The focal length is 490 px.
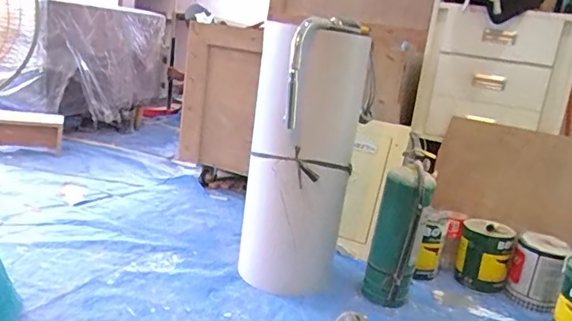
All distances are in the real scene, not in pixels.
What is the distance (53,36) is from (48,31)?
0.03 metres

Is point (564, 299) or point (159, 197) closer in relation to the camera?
point (564, 299)

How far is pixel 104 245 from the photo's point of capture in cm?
155.9

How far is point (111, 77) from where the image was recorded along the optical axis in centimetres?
260.2

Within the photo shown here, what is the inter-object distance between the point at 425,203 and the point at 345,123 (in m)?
0.33

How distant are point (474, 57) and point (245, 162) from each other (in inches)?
35.61

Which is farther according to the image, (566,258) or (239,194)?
(239,194)

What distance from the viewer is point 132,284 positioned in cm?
137.2

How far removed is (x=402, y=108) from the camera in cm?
170.9

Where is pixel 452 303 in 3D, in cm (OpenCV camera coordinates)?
(51.4, 44.1, 152.3)

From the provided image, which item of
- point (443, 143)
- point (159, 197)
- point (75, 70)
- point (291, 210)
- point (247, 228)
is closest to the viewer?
point (291, 210)

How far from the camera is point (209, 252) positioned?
64.50 inches

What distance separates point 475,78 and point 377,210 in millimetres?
547

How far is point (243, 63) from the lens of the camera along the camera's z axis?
1769mm

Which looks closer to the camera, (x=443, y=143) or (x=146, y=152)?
(x=443, y=143)

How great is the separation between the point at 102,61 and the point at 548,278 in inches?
86.78

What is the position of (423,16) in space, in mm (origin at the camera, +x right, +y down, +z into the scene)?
(483, -504, 1724)

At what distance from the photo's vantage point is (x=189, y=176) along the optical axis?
7.409 feet

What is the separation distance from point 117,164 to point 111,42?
66.5cm

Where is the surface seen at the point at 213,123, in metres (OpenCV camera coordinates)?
(-0.296, -0.150, 2.011)

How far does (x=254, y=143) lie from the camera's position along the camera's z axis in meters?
1.40

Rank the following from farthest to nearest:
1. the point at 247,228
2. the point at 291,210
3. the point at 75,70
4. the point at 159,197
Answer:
1. the point at 75,70
2. the point at 159,197
3. the point at 247,228
4. the point at 291,210

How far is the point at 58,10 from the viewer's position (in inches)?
91.50
